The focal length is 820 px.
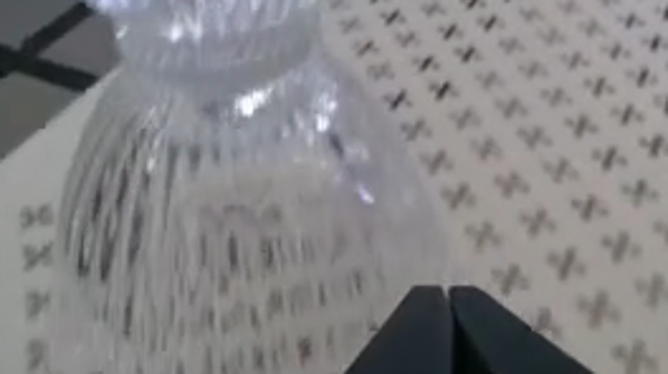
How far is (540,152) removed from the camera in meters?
0.17

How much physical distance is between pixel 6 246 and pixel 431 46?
0.353 feet

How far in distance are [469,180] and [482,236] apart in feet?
0.05

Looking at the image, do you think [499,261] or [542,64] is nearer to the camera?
[499,261]

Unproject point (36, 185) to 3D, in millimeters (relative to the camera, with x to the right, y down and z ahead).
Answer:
(-60, 0, 170)

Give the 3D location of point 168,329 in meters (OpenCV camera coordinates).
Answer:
(-0.028, 0.024, 0.140)

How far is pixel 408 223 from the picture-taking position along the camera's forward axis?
0.16 meters

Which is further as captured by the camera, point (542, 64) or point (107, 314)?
point (542, 64)

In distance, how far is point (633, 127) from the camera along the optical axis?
176 mm

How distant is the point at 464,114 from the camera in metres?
0.18

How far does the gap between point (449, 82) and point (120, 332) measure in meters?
0.10

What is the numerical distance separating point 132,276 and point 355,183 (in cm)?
4.6

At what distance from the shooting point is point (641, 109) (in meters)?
0.18

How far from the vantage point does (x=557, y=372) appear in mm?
78

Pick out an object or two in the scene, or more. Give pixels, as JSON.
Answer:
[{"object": "clear glass candle stick holder", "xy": [213, 54]}]

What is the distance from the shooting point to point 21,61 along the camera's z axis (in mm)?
1979

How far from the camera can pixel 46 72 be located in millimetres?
1952

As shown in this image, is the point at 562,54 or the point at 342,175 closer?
the point at 342,175
